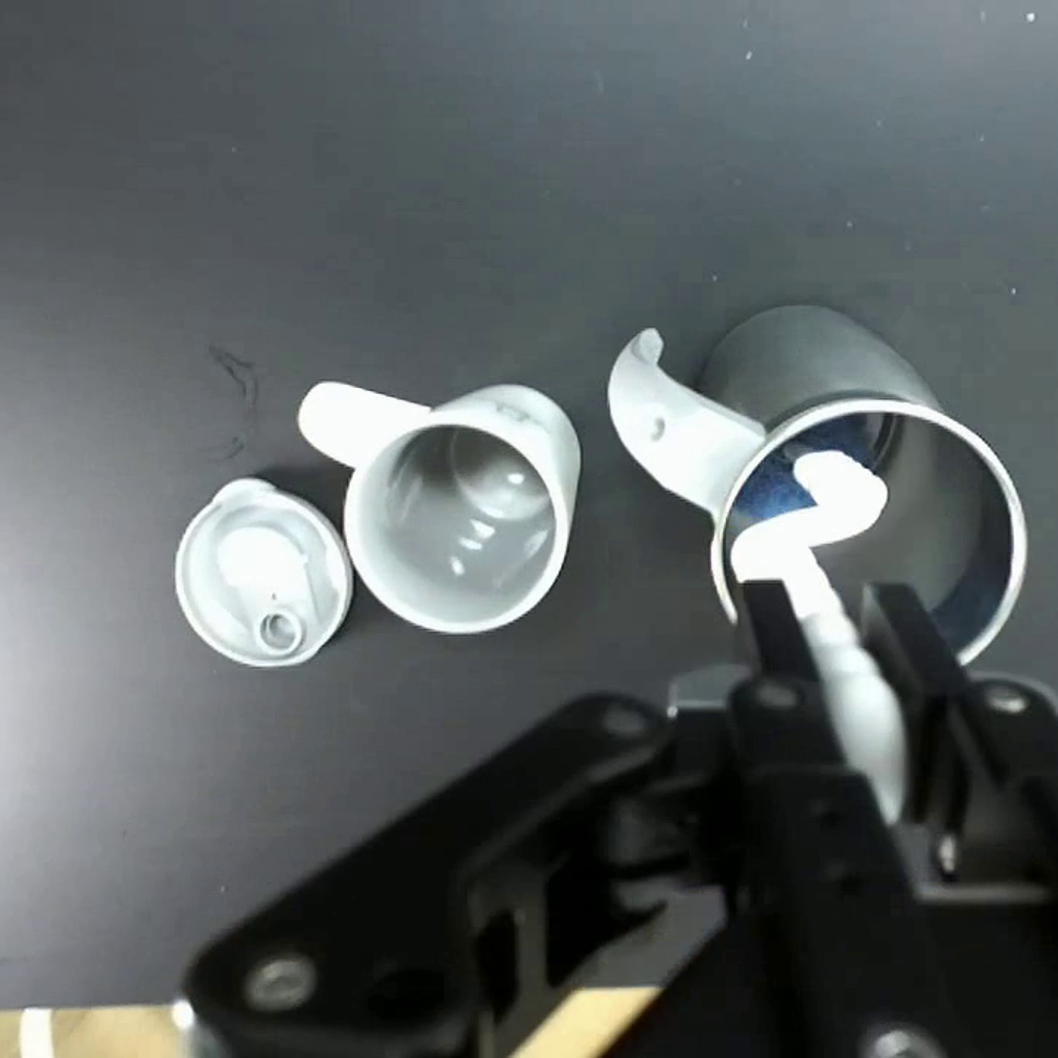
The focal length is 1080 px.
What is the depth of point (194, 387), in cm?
52.9
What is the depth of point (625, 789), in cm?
11.3
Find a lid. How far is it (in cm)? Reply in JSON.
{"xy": [266, 575], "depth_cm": 54.1}
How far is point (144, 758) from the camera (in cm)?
58.8
